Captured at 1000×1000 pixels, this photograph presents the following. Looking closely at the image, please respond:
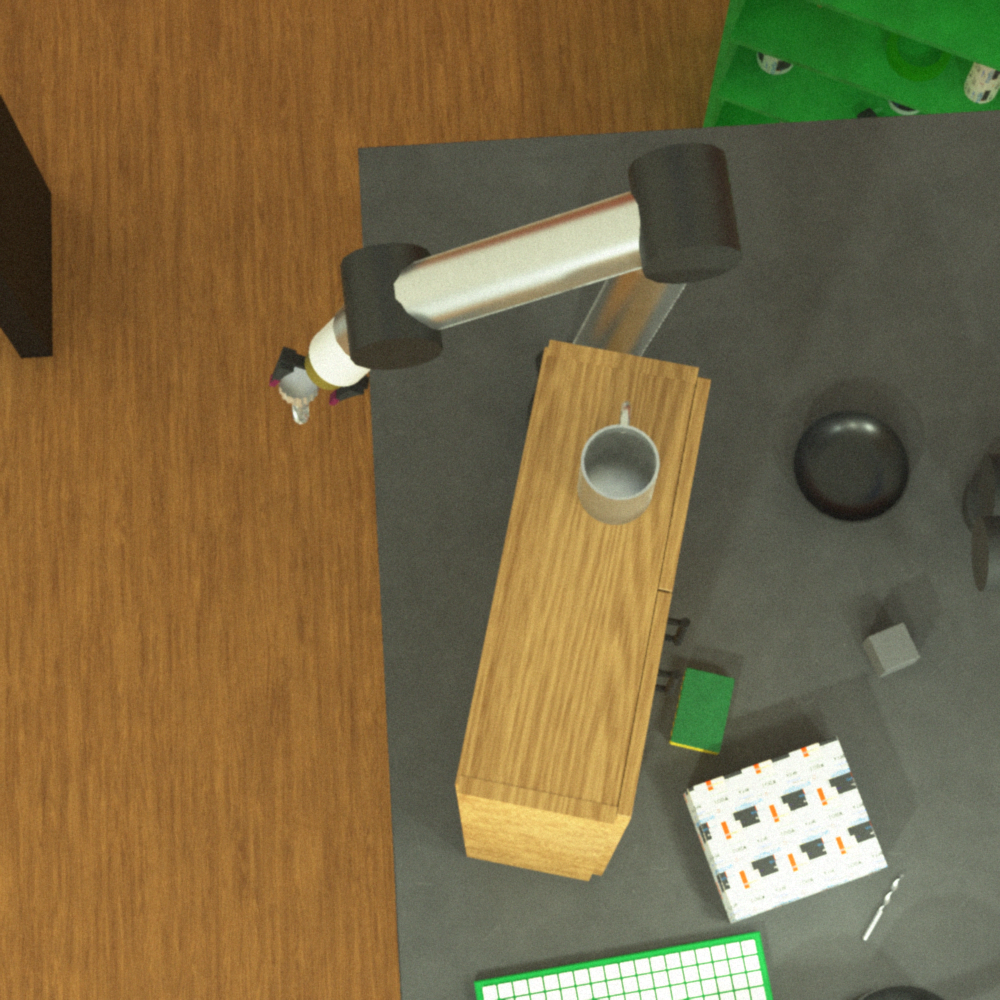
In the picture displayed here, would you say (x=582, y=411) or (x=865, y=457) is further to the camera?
(x=865, y=457)

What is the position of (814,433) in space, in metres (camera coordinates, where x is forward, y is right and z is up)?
(2.761, 0.413, 0.087)

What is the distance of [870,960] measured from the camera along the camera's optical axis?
2.600 metres

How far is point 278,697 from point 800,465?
3.884 ft

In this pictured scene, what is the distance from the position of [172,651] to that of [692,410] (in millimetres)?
1670

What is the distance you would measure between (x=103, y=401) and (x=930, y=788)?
5.620 ft

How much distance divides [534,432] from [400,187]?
2.753ft

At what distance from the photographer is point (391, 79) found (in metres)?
3.869

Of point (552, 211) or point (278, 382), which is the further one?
point (552, 211)

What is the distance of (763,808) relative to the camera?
8.480 ft

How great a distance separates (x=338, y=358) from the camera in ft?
7.761

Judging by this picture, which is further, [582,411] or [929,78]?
[929,78]

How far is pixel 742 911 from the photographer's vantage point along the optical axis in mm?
2552

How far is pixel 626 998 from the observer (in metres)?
2.572

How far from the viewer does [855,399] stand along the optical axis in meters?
2.792

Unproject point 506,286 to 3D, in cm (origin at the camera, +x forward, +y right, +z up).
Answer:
(220.0, 0.7, 22.3)

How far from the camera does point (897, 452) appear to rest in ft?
9.030
